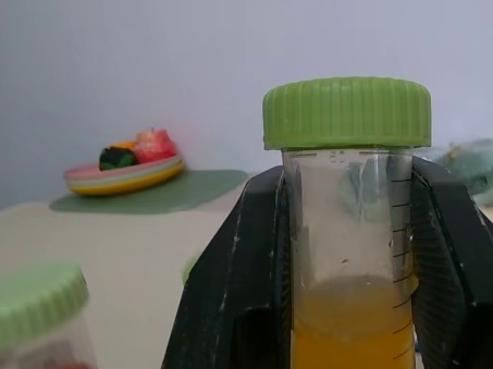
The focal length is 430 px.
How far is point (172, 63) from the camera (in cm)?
77.8
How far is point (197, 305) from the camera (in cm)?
6.1
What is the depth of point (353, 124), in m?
0.078
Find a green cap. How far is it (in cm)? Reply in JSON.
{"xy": [331, 112], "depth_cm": 7.8}
